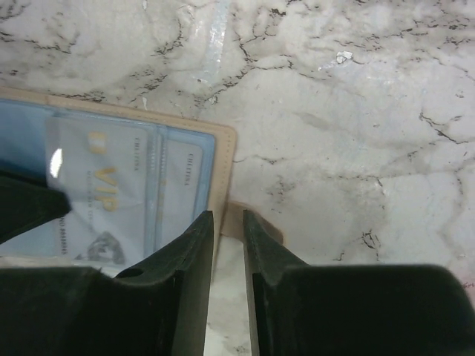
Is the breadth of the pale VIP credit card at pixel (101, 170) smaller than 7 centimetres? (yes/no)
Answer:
Yes.
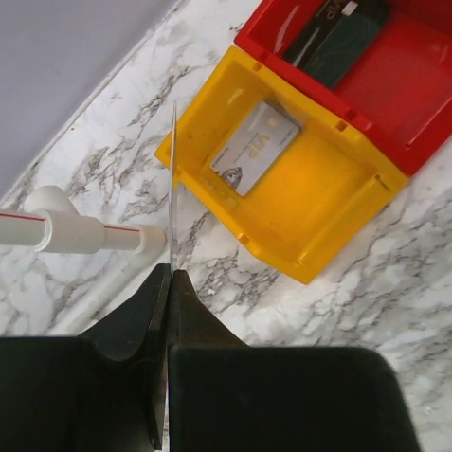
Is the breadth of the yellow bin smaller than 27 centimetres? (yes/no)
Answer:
Yes.
